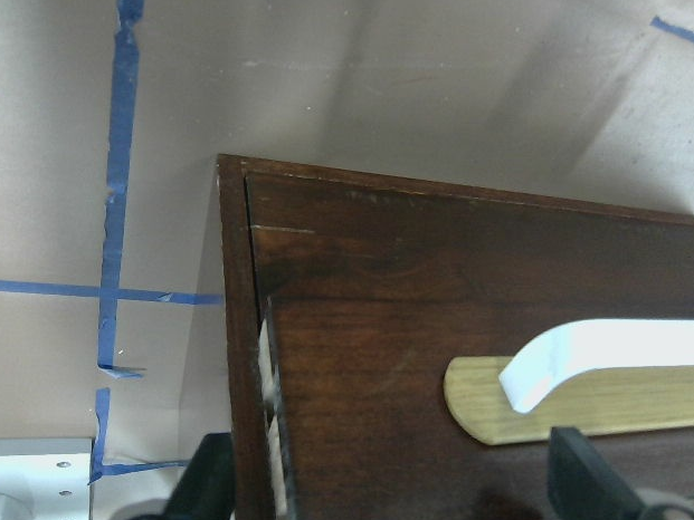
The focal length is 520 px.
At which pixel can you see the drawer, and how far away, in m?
(434, 314), 0.205 m

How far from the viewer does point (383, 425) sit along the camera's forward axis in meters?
0.164

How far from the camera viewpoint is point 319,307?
0.196 m

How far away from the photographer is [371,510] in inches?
5.64

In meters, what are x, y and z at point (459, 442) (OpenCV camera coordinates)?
(0.036, 0.059, 0.167)

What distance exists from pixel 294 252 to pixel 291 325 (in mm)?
42

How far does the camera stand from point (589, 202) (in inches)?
13.43

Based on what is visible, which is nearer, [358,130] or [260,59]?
[260,59]

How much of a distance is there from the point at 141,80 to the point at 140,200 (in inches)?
2.68

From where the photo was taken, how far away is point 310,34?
23.0 cm

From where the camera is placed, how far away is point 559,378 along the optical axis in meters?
0.163

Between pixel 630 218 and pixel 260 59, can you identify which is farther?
pixel 630 218

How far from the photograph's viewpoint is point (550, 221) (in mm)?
300

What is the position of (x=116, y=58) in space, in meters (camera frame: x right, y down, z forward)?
(-0.098, -0.086, 0.221)

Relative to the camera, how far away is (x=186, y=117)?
246 millimetres

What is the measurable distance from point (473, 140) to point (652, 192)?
0.152 metres

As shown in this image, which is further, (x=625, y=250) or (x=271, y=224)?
(x=625, y=250)

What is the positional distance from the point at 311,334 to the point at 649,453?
0.423ft
